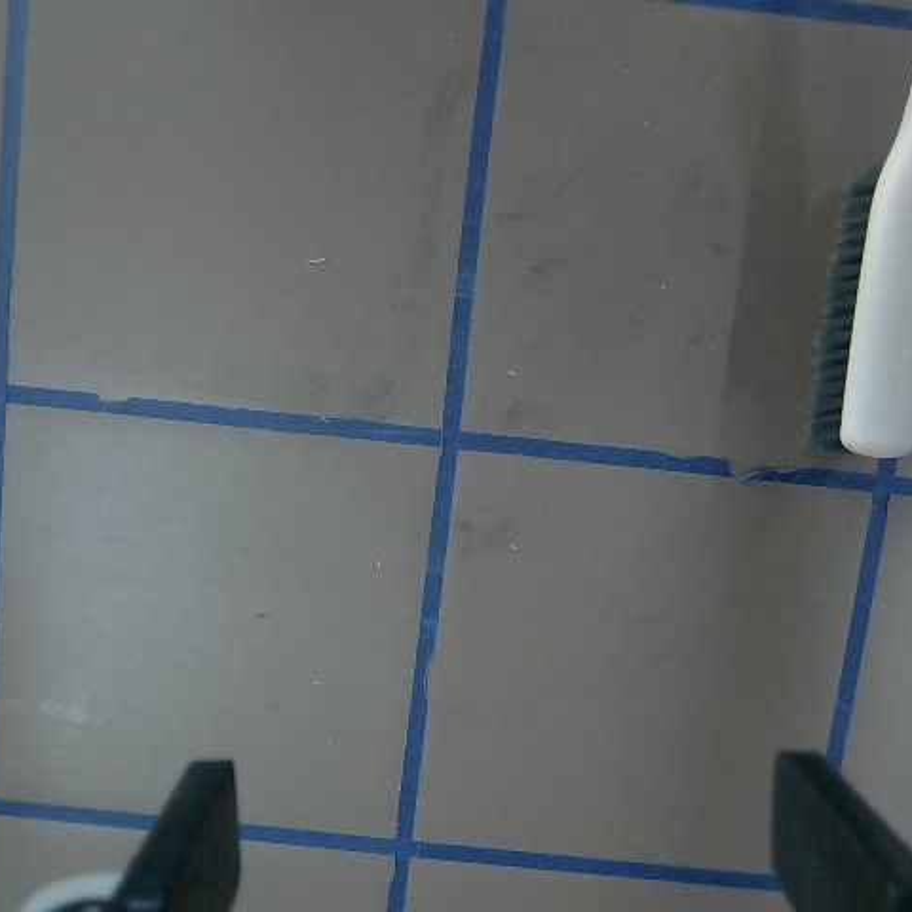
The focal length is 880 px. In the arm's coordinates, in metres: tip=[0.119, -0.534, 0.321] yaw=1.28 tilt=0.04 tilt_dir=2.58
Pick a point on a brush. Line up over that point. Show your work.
Brush: pixel (899, 325)
Going straight down, the gripper lands at: (457, 524)
Offset right in the image ≈ 0.208 m
Offset up in the image ≈ 0.098 m
Image right, in the arm's axes = (cos(yaw), sin(yaw)) = (cos(1.28), sin(1.28)) = (0.287, 0.958)
Image up, in the arm's axes = (-sin(yaw), cos(yaw)) = (-0.958, 0.287)
Move = offset right × image right + offset up × image up = 0.208 × (0.287, 0.958) + 0.098 × (-0.958, 0.287) = (-0.034, 0.227) m
Target = tip + move = (0.119, -0.534) + (-0.034, 0.227) = (0.085, -0.307) m
Length of the move = √((-0.034)² + 0.227²) = 0.230 m
Lined up before moving (within 0.02 m)? 0.230 ≥ 0.02, so no
